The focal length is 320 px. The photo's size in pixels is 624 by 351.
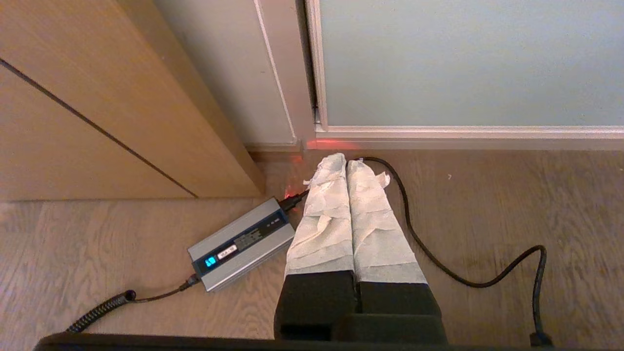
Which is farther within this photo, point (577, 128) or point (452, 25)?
point (577, 128)

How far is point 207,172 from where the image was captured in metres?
0.60

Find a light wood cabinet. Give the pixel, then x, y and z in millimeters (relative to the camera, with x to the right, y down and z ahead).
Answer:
(88, 112), at (-290, -85, 410)

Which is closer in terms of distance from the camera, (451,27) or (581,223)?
(451,27)

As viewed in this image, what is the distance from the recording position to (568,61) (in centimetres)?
51.0

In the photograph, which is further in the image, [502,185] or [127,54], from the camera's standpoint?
[502,185]

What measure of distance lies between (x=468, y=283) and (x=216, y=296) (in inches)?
21.19

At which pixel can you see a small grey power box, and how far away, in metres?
(241, 243), 0.672 metres

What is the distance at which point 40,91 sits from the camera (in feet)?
1.22

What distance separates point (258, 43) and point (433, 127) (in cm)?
44.9

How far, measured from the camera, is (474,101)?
0.62 metres

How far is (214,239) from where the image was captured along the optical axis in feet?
2.23

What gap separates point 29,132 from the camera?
0.46 m

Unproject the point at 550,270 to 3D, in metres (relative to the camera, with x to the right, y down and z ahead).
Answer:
(0.503, 0.194, 0.663)

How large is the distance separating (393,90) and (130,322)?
73.5 cm

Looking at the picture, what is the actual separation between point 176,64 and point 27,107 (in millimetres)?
225

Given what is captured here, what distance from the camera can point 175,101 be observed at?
38.2cm

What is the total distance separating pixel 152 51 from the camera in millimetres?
307

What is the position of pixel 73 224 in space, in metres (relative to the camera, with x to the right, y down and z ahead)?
(-0.590, 0.116, 0.780)

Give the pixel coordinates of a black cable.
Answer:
[438, 263]
